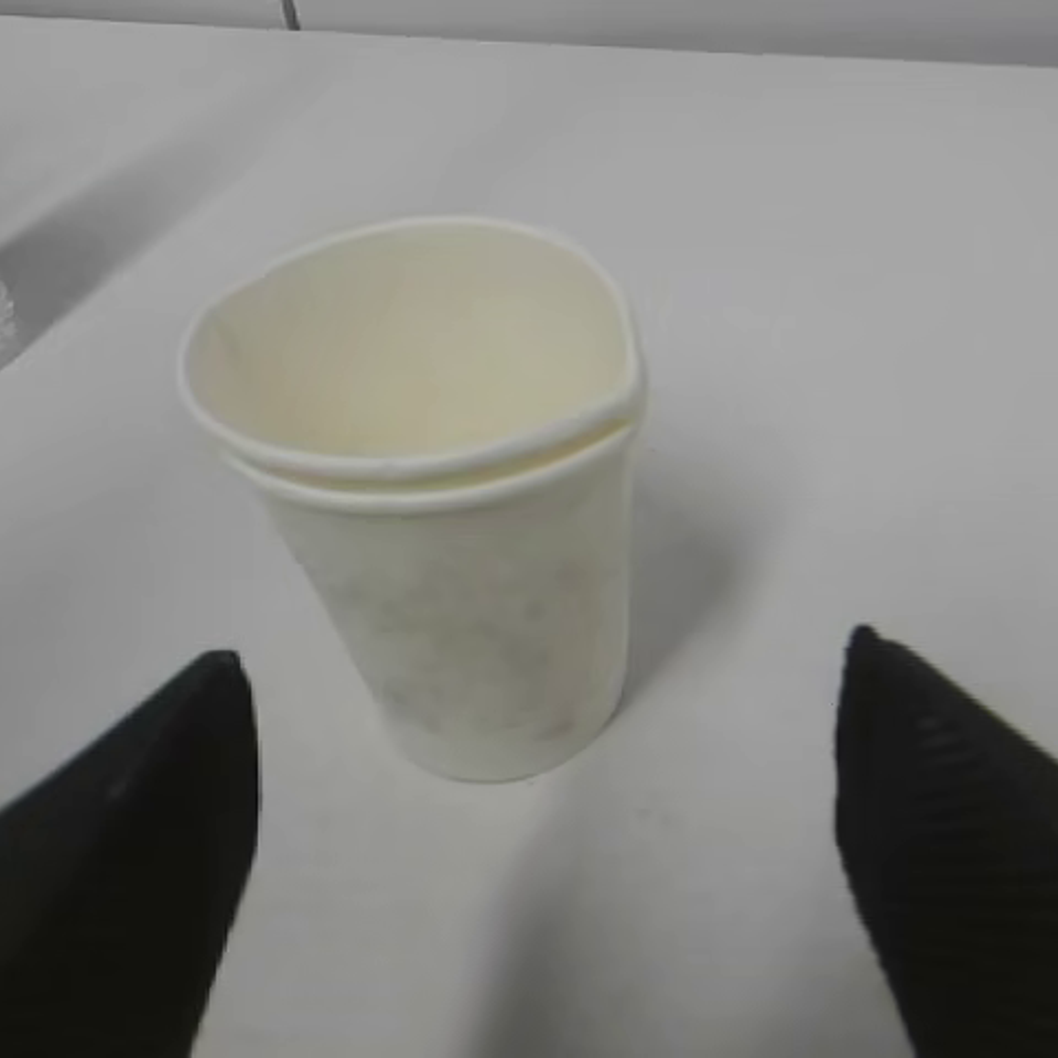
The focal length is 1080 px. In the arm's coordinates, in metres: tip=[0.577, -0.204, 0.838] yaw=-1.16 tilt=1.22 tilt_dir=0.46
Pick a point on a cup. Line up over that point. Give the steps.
Cup: pixel (422, 386)
Spot straight below the gripper: (604, 1000)
Gap right in the picture ≈ -0.028 m
Gap up in the picture ≈ 0.099 m
Picture right, in the arm's axes = (cos(yaw), sin(yaw)) = (cos(-1.16), sin(-1.16)) = (0.399, -0.917)
Picture up, in the arm's axes = (-sin(yaw), cos(yaw)) = (0.917, 0.399)
Move = gap right · picture right + gap up · picture up = -0.028 · (0.399, -0.917) + 0.099 · (0.917, 0.399) = (0.080, 0.065) m
Target = tip + move = (0.577, -0.204) + (0.080, 0.065) = (0.657, -0.139) m
Length of the move = √(0.080² + 0.065²) = 0.103 m
Lined up before moving (within 0.02 m)? 0.103 ≥ 0.02, so no
